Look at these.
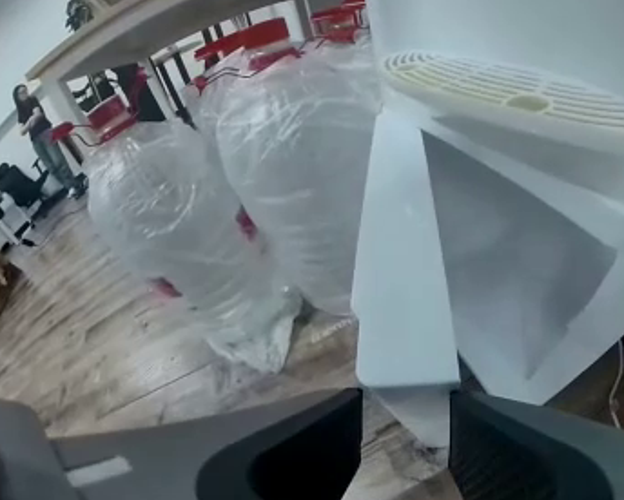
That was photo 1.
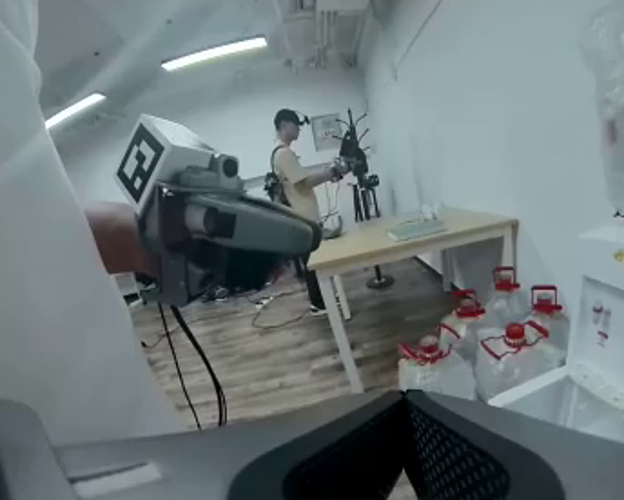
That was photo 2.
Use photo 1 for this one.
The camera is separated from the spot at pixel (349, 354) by 19.3 inches.
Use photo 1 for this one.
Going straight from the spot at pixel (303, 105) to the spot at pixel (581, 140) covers 11.6 inches.
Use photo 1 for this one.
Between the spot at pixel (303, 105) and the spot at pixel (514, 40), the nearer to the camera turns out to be the spot at pixel (514, 40).
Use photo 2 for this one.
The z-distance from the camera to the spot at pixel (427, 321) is 66.8 inches.
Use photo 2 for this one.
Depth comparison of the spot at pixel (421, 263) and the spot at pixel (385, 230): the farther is the spot at pixel (421, 263).
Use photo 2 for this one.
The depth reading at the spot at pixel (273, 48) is 154.7 inches.
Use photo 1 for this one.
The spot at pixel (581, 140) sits 2.6 inches from the camera.
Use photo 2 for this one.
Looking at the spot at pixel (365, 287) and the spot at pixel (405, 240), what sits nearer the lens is the spot at pixel (405, 240).
